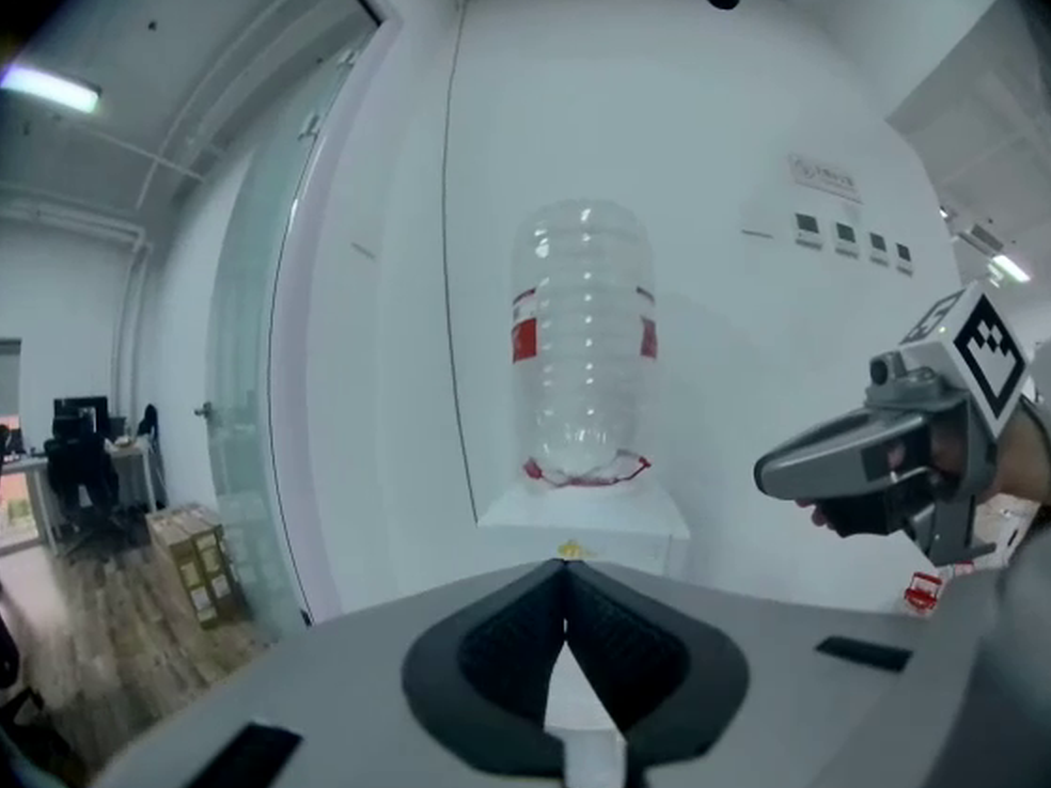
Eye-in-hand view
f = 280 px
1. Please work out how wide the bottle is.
0.211 metres
